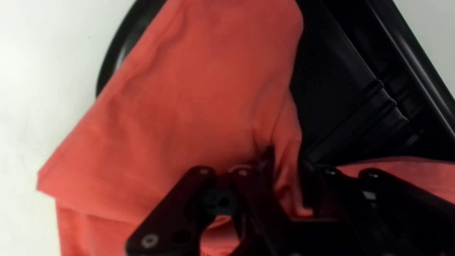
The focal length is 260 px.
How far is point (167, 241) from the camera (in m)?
0.085
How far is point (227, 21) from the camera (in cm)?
13.7
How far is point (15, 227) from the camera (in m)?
0.163
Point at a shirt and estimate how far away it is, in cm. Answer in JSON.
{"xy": [199, 88], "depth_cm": 14.2}
